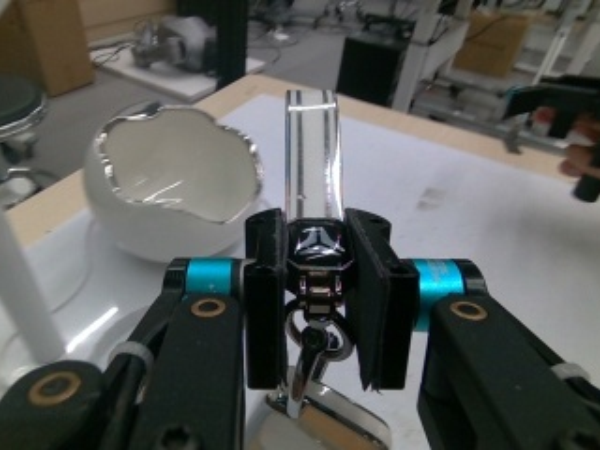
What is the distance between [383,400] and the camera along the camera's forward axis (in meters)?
0.27

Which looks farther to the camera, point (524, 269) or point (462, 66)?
point (462, 66)

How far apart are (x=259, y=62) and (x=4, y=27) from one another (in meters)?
1.42

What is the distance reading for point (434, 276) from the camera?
81 mm

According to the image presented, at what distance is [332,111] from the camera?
12.6cm

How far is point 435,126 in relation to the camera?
2.170 ft

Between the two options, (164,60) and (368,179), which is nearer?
(368,179)

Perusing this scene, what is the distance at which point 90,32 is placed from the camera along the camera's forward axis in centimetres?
247.3

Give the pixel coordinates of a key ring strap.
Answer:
[312,169]

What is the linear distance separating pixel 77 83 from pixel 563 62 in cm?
334.0

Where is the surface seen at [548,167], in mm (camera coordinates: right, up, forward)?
(340, 79, 578)

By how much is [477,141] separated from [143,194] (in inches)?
19.82

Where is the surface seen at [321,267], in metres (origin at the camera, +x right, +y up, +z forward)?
(0.005, -0.010, 0.095)

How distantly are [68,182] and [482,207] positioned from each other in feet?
1.52

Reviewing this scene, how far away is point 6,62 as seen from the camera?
1868 mm

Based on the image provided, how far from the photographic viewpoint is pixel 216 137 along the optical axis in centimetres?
34.9

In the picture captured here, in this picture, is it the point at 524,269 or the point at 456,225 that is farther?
the point at 456,225

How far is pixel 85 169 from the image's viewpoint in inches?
10.81
